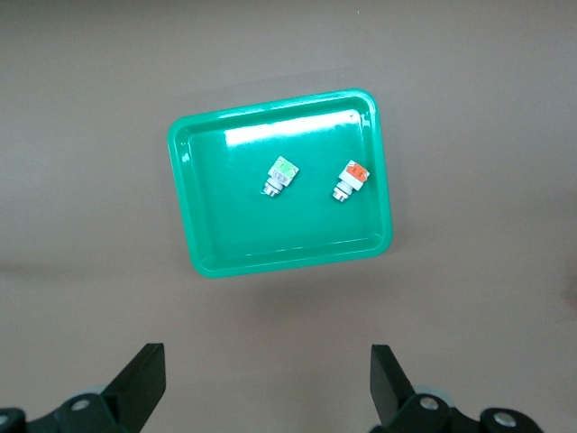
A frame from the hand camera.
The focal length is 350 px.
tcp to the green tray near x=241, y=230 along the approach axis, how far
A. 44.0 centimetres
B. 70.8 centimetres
A

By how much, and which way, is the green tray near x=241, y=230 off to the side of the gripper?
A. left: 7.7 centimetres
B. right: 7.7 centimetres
A

